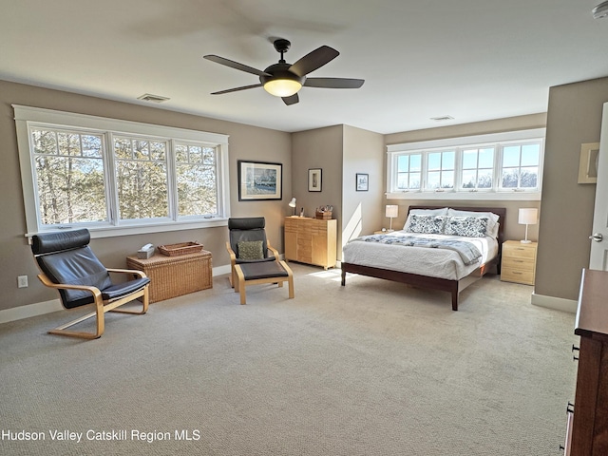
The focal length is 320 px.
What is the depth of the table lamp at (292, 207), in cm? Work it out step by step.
Edge pixels: (293, 197), (292, 216)
True span ≈ 36.3 cm
Apparent span = √((293 - 292)² + (216 - 197)²) = 19 px
Depth = focal length · true span / apparent span = 320 · 36.3 / 19 = 611.4 cm
